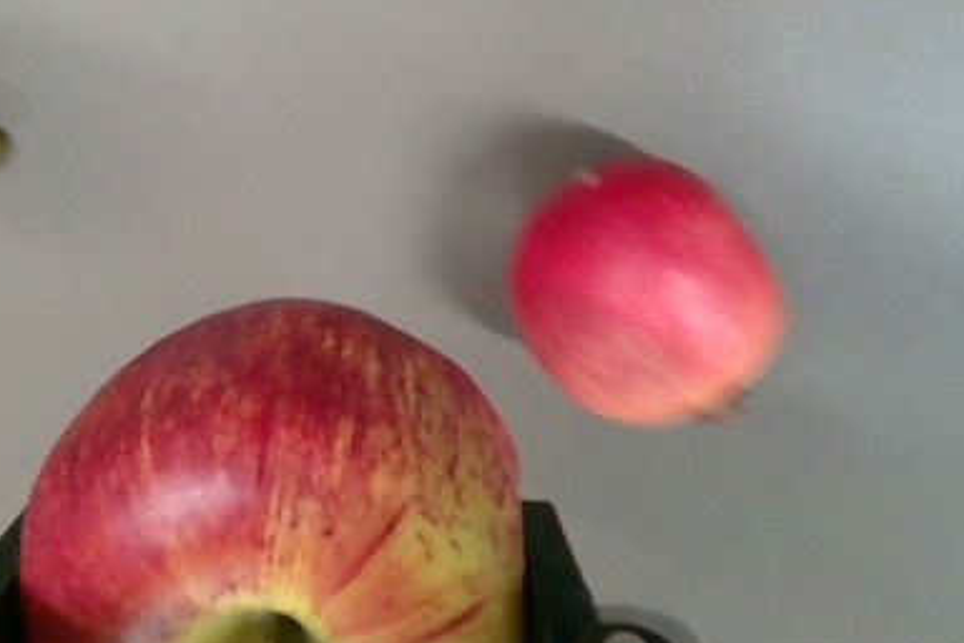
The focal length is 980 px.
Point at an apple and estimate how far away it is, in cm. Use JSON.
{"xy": [272, 563], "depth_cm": 11.9}
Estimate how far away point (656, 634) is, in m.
0.11
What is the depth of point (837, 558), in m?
0.36
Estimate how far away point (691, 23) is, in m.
0.31
